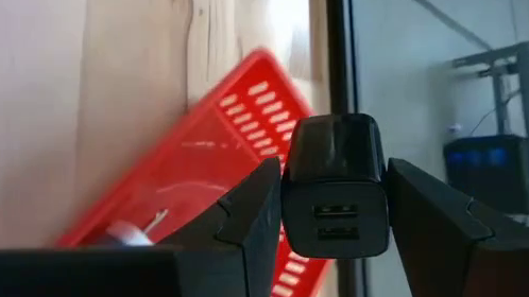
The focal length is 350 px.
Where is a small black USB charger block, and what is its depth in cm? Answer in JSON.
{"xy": [336, 173], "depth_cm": 9.9}
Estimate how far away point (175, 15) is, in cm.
20.8
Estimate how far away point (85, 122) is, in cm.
16.7
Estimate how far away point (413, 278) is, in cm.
8.5
